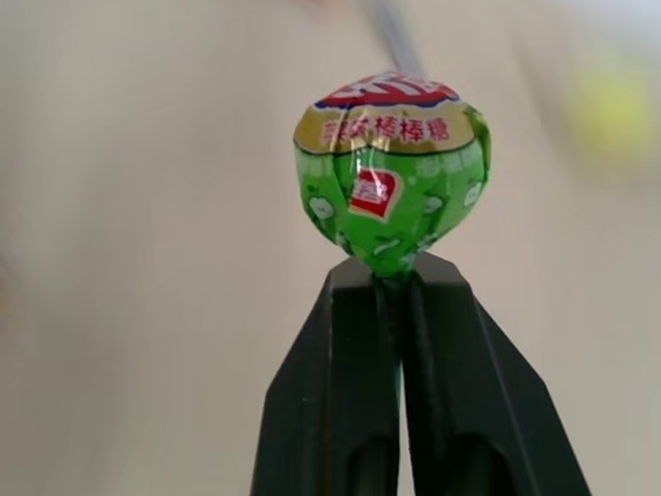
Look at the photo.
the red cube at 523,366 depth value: No red cube in view.
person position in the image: Can't see any person.
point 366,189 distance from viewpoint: 0.073 meters.
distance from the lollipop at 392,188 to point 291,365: 0.027 meters.
